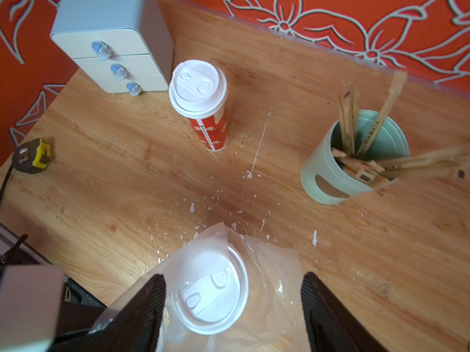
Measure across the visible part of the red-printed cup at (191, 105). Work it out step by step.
Physical size: about 7.8 cm
Endpoints: (172, 106), (224, 105)
Size in the image = sqrt((224 - 172)^2 + (106 - 105)^2) = 52 px
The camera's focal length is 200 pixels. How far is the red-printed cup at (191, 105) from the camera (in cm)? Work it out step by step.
Distance from the camera = focal length * physical size / size in the image = 200 * 7.8 / 52 = 30.0 cm
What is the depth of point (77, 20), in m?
0.371
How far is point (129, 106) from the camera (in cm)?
51.0
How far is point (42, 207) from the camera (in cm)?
45.1
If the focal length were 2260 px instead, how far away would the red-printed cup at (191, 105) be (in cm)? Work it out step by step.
Distance from the camera = focal length * physical size / size in the image = 2260 * 7.8 / 52 = 339.0 cm
